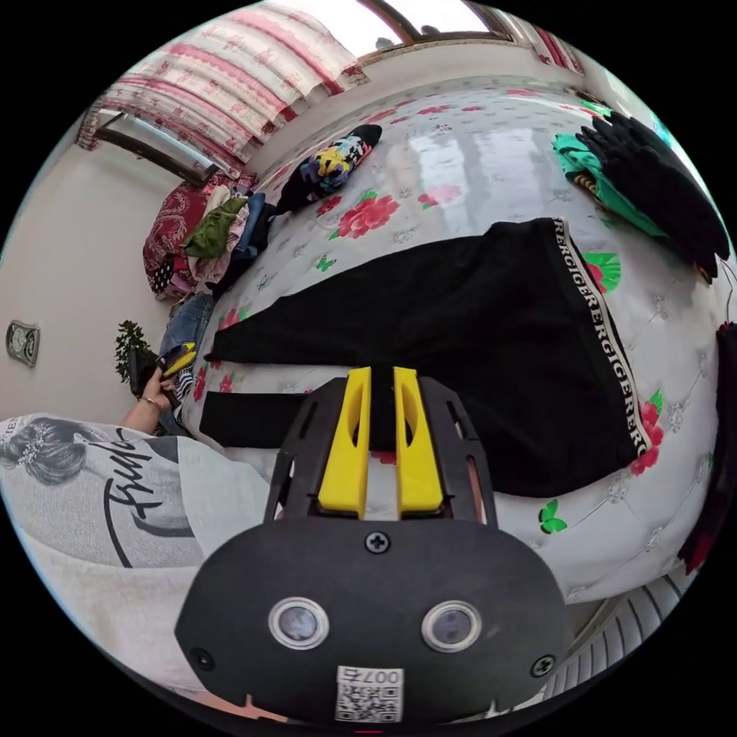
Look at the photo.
- Estimate how far from the lens the black pants seen at (x=461, y=322) is.
- 255mm.
- What is the depth value of pixel (x=278, y=231)?
- 673mm.
- What's the distance to pixel (x=394, y=231) from the camera position?
- 378mm.
- Pixel (x=439, y=283) to the black pants seen at (x=461, y=322), how far?
- 77mm.
- Which is at less depth: pixel (x=236, y=224) or pixel (x=490, y=425)?
- Pixel (x=490, y=425).
- Looking at this photo, what's the depth of pixel (x=266, y=423)?
- 419mm.
